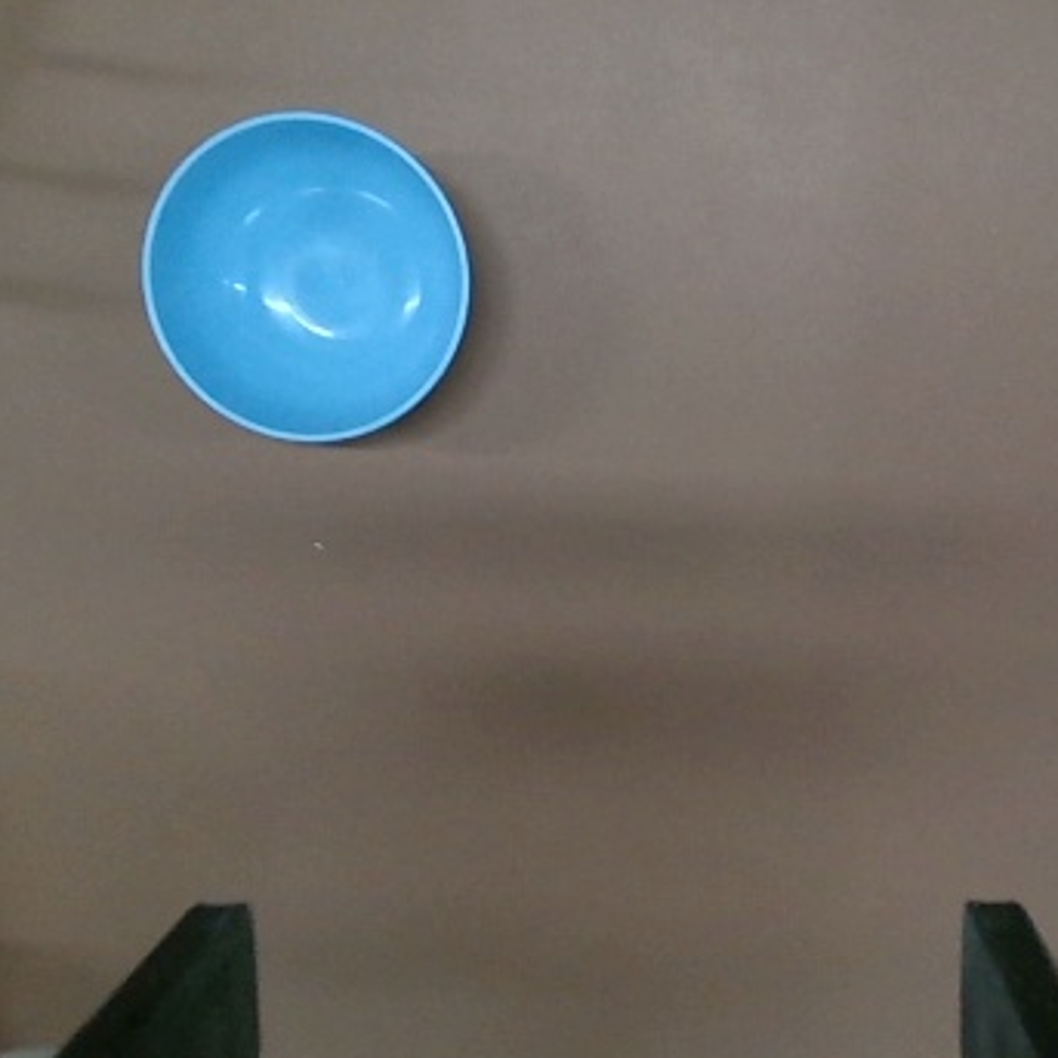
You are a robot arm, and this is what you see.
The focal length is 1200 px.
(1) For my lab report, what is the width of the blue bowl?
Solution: Approx. 13.3 centimetres.
